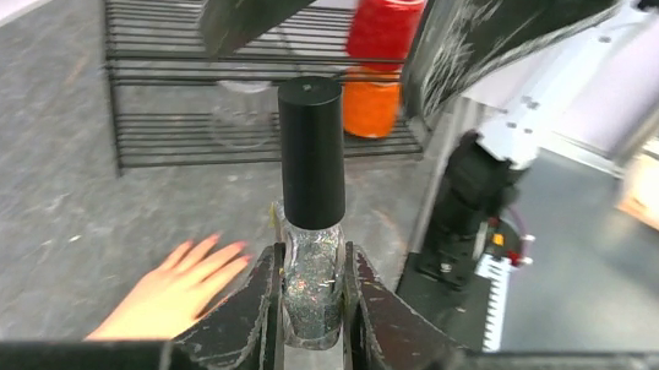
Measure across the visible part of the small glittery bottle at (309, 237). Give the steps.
Real size ≈ 6.9 cm
Opposite edges: (309, 77), (309, 348)
Apparent size = 348 - 77 = 271 px
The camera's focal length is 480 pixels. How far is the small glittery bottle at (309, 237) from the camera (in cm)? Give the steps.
Distance from the camera = focal length × real size / apparent size = 480 × 6.9 / 271 = 12.2 cm
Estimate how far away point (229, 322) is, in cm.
9.3
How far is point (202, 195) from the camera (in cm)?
60.5
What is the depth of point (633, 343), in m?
0.590
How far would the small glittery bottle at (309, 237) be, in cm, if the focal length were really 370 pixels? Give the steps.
Distance from the camera = focal length × real size / apparent size = 370 × 6.9 / 271 = 9.4 cm
